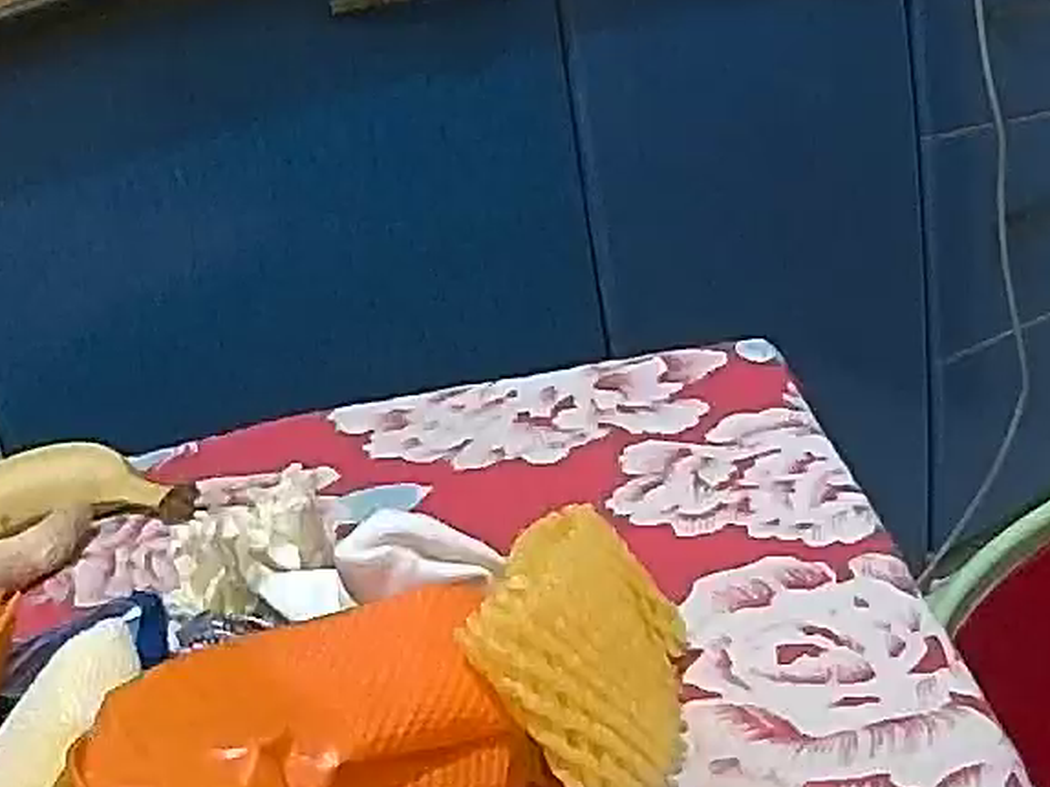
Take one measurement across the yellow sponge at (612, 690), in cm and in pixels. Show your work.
Physical size ≈ 6.8 cm
Edge pixels: (509, 553), (674, 772)
Size in the image = √((674 − 509)² + (772 − 553)²) = 274 px
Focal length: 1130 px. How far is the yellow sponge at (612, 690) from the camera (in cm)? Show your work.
Depth = focal length × physical size ÷ size in the image = 1130 × 6.8 ÷ 274 = 28.0 cm
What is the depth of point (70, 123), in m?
0.603
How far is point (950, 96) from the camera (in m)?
1.021
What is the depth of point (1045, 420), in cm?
129.7
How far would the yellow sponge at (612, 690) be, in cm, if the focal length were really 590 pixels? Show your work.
Depth = focal length × physical size ÷ size in the image = 590 × 6.8 ÷ 274 = 14.6 cm
